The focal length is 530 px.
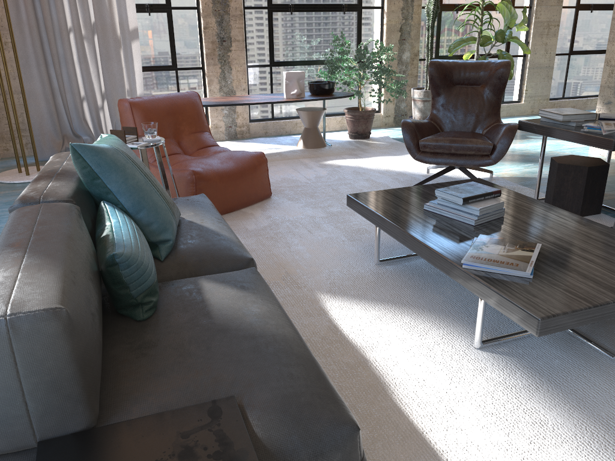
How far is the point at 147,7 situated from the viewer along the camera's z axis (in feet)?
18.4

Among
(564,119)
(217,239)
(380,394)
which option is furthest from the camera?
(564,119)

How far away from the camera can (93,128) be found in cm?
555

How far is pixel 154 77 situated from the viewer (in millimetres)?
5851

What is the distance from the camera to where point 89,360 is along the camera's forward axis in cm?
117

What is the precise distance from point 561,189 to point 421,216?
4.75ft

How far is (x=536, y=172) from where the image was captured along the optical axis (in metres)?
4.63

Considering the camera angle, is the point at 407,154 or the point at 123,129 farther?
the point at 407,154

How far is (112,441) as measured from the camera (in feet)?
3.65

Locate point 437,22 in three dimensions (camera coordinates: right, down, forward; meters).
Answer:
(1.66, -2.66, 6.80)

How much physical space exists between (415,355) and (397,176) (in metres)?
2.71

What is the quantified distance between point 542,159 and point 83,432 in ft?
11.4

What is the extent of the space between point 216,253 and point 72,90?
4.06 m

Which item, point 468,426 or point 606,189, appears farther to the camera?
point 606,189

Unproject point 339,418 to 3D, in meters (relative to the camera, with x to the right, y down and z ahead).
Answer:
(0.07, 0.43, 1.21)

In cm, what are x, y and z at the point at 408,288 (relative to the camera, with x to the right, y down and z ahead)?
(49, 28, 257)

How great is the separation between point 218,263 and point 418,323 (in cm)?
88

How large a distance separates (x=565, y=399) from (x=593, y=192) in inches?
83.1

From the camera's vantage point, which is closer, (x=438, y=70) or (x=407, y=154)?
(x=438, y=70)

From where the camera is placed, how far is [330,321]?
229 centimetres

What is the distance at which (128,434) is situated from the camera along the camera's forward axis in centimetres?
113

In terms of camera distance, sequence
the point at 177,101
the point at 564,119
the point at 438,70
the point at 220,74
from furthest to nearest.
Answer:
the point at 220,74
the point at 438,70
the point at 177,101
the point at 564,119

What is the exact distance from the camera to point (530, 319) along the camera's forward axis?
1732 mm
